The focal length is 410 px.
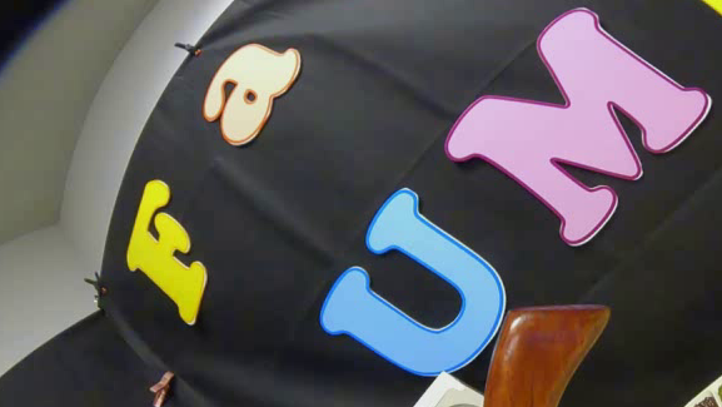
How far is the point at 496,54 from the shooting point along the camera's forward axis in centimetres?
60.8

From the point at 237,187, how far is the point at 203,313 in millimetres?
309

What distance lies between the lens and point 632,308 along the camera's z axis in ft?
1.730

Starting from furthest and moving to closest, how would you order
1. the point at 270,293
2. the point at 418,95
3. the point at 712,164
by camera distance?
the point at 270,293 > the point at 418,95 > the point at 712,164

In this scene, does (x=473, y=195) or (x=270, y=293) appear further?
(x=270, y=293)

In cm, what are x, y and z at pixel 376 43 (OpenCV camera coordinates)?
(-0.3, -33.8, 70.1)

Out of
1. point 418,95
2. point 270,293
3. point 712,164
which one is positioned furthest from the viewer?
point 270,293

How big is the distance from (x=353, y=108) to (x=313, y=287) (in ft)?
1.221

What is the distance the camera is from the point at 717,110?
445 millimetres

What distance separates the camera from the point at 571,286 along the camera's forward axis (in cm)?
57.5

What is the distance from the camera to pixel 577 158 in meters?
0.561

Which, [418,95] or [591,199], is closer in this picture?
[591,199]

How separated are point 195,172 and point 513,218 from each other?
0.685m

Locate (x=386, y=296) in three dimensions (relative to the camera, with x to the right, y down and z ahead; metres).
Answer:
(0.043, 0.185, 0.700)

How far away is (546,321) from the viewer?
3.65 inches

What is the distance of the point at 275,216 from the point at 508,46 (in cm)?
52.9

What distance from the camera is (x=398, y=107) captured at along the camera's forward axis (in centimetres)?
68.4

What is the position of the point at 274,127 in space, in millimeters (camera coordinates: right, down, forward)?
(-182, -178, 792)

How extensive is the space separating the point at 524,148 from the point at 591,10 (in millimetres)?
309

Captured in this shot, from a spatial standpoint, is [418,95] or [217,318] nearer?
[418,95]

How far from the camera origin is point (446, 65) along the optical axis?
0.646 m

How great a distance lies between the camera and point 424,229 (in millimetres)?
674

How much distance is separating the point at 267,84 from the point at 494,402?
32.65 inches
